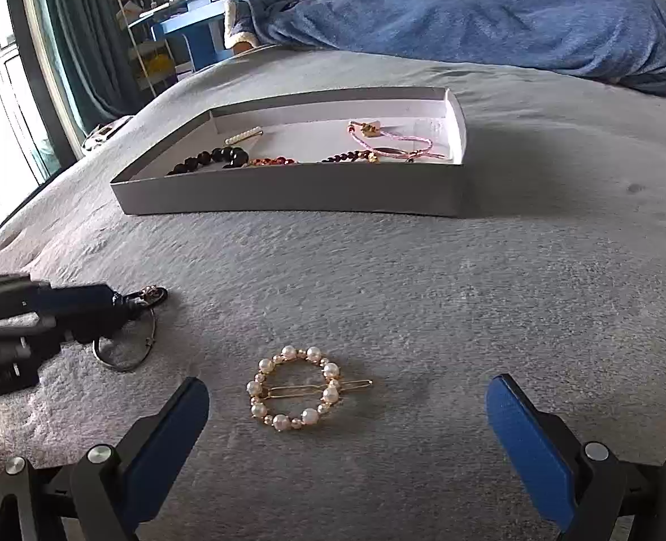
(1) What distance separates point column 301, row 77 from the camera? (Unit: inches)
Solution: ~23.7 in
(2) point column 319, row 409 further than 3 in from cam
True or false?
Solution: True
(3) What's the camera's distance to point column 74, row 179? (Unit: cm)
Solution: ~40.1 cm
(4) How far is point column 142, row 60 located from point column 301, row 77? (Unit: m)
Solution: ~1.818 m
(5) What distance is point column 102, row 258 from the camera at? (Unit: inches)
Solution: ~9.6 in
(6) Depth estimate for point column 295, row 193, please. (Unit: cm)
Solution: ~22.5 cm
